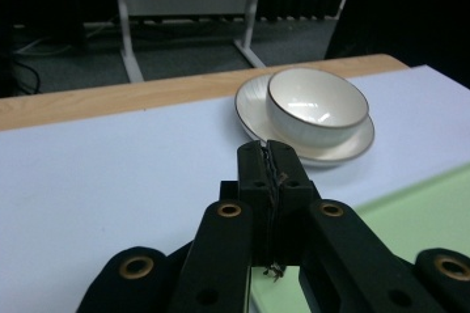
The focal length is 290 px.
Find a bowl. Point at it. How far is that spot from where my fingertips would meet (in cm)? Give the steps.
Where the fingertips would meet: at (261, 174), depth ≈ 11.4 cm
Bowl: at (317, 105), depth ≈ 36.2 cm
Forward = object depth - fingertip depth = 36.2 - 11.4 = 24.8 cm
Right of the fingertips ≈ 9.3 cm
Down from the fingertips ≈ -7.2 cm
Total distance = √(forward² + right² + down²) = √(24.8² + 9.3² + (-7.2)²) = 27.4 cm
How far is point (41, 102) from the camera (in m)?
0.381
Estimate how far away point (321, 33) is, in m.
2.366
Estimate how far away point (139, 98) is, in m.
0.417
